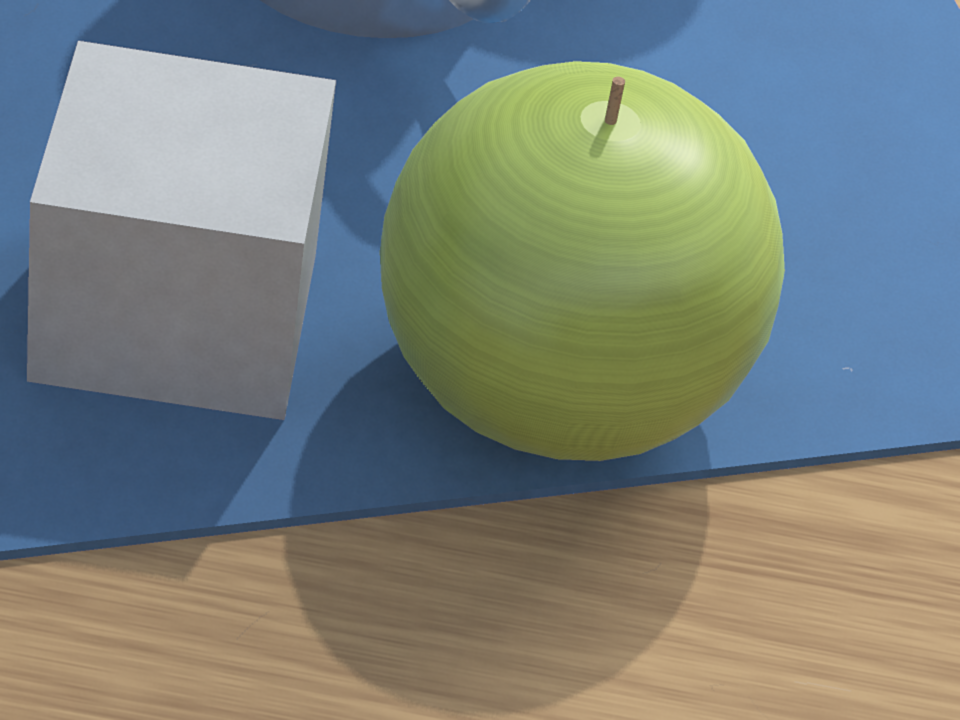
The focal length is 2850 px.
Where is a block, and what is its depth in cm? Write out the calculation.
Location: (176, 229)
Opposite edges: (147, 399), (198, 59)
Apparent span = sqrt((198 - 147)^2 + (399 - 59)^2) = 344 px
True span: about 7.1 cm
Depth = focal length * true span / apparent span = 2850 * 7.1 / 344 = 58.8 cm
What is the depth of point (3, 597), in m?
0.553
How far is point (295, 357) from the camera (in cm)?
60.0
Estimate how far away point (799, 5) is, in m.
0.713
